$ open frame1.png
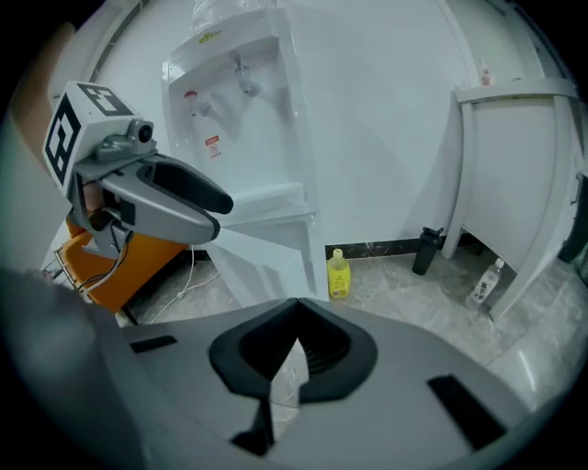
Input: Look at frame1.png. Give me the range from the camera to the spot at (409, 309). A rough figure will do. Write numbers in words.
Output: thirty-nine centimetres
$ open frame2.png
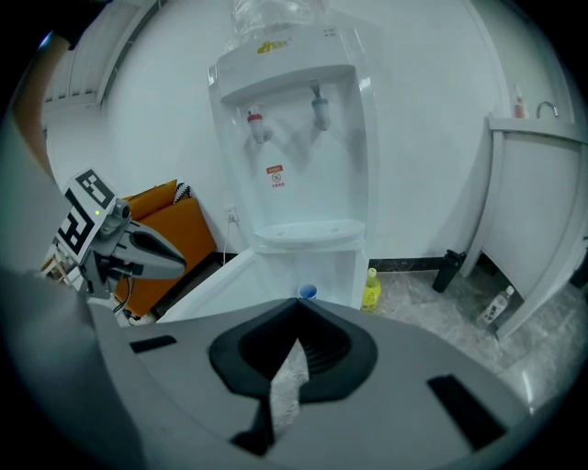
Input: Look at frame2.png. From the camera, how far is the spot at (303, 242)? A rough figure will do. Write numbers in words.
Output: twenty-eight centimetres
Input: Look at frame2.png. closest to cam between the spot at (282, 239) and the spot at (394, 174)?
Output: the spot at (282, 239)
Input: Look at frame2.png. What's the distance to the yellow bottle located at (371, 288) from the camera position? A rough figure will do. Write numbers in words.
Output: forty-six centimetres
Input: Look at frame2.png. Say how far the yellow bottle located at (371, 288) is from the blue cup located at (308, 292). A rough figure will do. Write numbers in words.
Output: twenty-four centimetres
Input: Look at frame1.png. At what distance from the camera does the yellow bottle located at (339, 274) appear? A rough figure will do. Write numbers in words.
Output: forty-five centimetres
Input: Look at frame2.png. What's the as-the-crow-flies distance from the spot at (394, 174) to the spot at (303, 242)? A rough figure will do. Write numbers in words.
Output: forty-eight centimetres
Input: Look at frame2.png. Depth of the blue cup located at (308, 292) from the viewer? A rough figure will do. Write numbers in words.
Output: fifty-two centimetres
